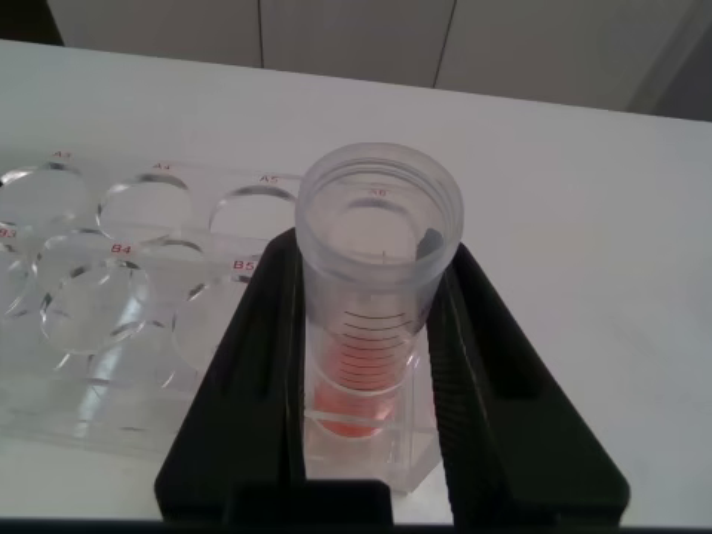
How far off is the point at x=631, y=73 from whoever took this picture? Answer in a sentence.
The point at x=631, y=73 lies at roughly 786 mm from the camera.
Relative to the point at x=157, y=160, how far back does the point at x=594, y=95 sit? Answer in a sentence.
The point at x=594, y=95 is farther from the camera than the point at x=157, y=160 by 600 mm.
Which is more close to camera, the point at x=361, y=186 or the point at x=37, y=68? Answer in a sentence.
From the camera's viewpoint, the closer of the point at x=361, y=186 and the point at x=37, y=68 is the point at x=361, y=186.
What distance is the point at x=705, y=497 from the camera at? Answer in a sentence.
The point at x=705, y=497 lies at roughly 178 mm from the camera.
